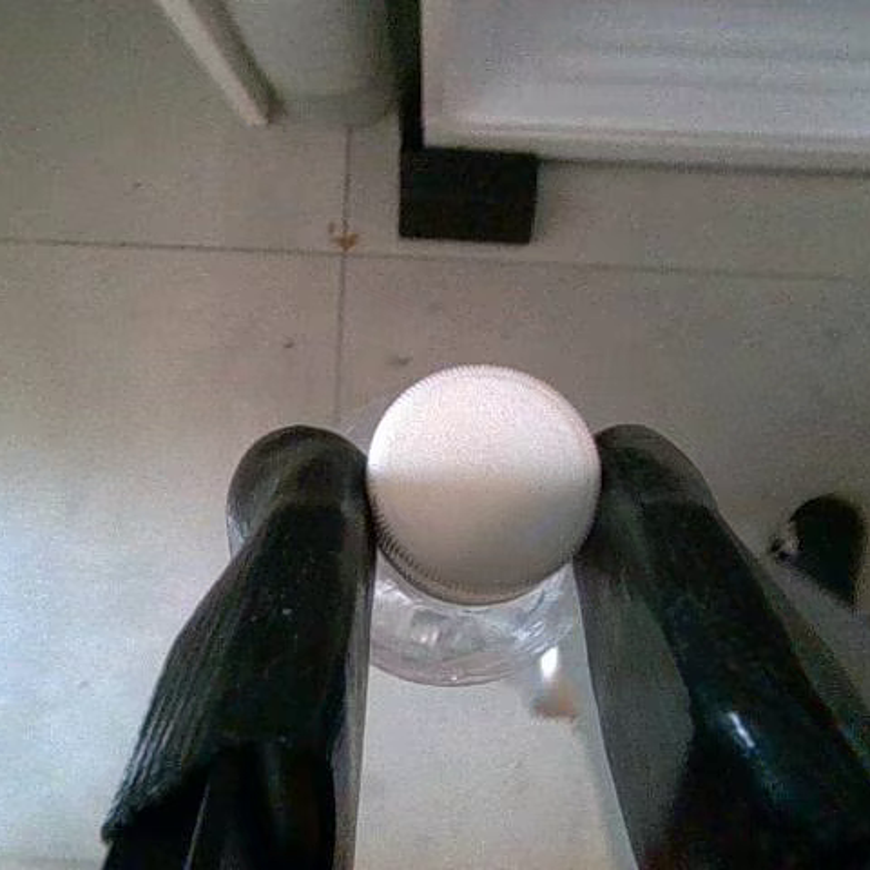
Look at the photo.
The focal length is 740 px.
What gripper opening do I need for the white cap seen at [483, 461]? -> Approximately 0.028 m.
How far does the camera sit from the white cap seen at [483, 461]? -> 0.088 m.
